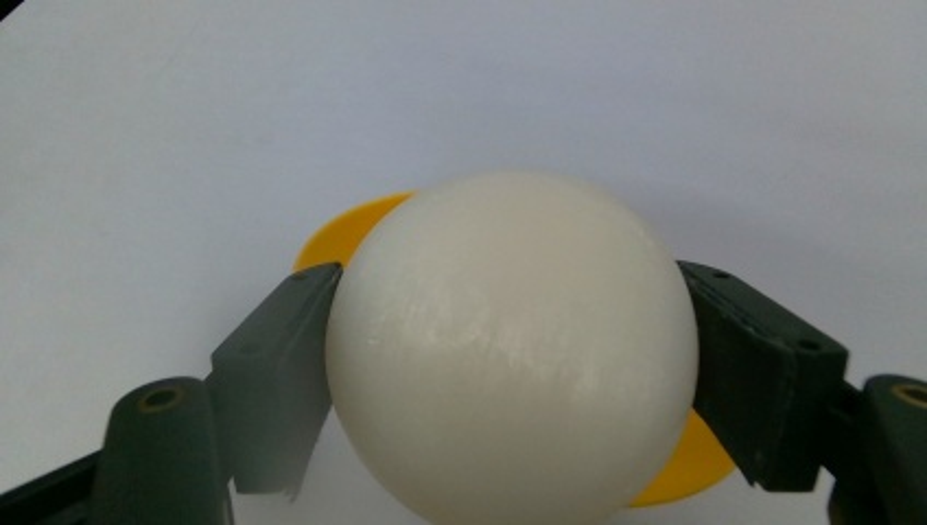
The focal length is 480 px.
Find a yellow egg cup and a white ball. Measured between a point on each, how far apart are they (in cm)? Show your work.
Yellow egg cup: at (700, 464), depth ≈ 10.7 cm
White ball: at (512, 344), depth ≈ 7.1 cm
Offset across the image ≈ 5.8 cm
Depth offset = 10.7 − 7.1 = 3.6 cm
Straight-line distance = √(offset across the image² + depth offset²) = √(5.8² + 3.6²) = 6.8 cm
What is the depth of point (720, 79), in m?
0.210
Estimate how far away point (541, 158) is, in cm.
20.9
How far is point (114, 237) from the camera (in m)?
0.231
